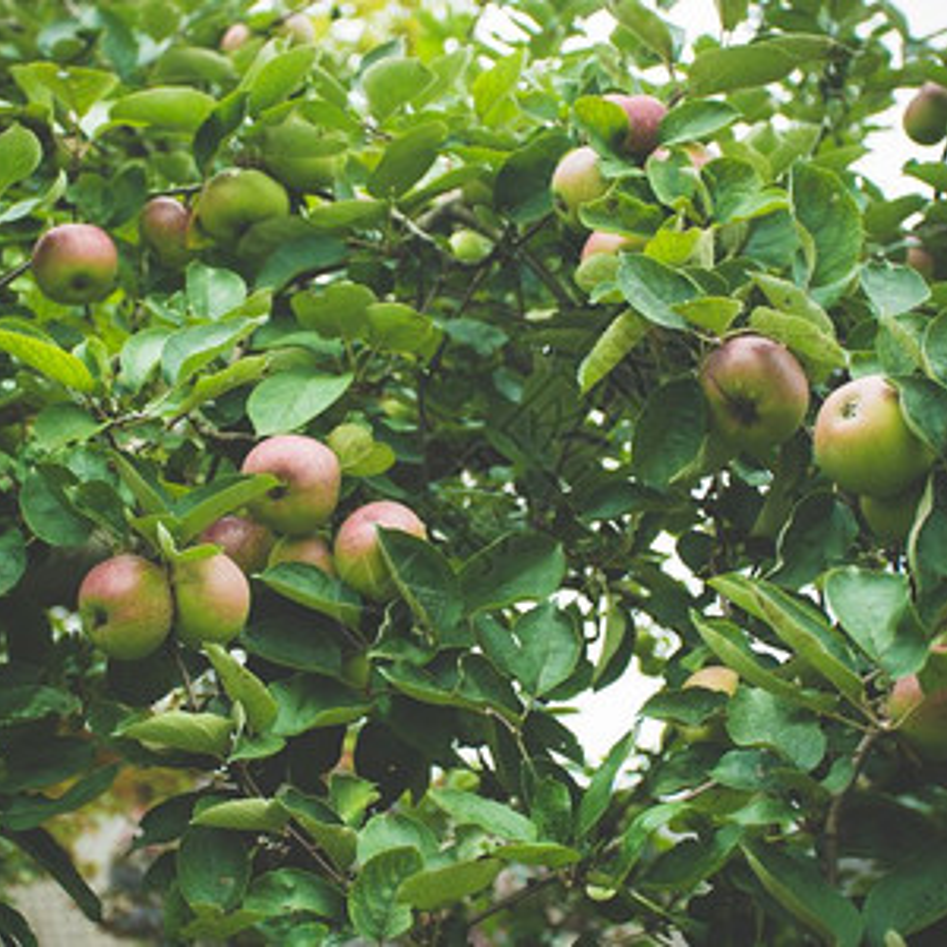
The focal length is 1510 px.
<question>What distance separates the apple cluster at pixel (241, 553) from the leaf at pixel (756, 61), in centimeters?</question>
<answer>43.3</answer>
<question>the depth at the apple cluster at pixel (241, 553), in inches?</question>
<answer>34.7</answer>
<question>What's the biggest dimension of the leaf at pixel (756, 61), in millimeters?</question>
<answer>91</answer>
